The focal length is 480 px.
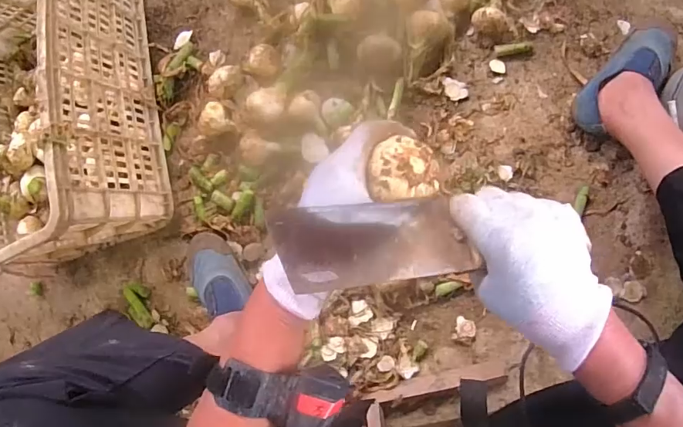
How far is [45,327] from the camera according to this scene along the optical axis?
32.23 inches

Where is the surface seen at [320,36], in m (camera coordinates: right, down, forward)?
(-0.030, -0.267, 0.683)

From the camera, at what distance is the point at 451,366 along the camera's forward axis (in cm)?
66.6

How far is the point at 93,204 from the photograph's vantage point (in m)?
0.55

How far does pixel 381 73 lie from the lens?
0.67 metres

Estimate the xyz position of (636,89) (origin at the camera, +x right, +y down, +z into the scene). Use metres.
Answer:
(0.396, -0.182, 0.544)

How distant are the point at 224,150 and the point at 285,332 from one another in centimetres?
47.5

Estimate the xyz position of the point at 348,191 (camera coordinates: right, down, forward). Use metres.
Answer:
(0.005, -0.015, 0.325)

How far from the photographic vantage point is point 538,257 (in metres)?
0.27

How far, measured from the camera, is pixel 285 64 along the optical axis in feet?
2.30

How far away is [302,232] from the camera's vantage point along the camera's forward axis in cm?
28.1

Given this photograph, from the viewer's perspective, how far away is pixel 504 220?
11.00 inches

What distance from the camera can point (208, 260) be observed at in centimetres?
69.8

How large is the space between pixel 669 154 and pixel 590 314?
0.36 m

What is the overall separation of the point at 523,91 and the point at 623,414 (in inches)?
19.82
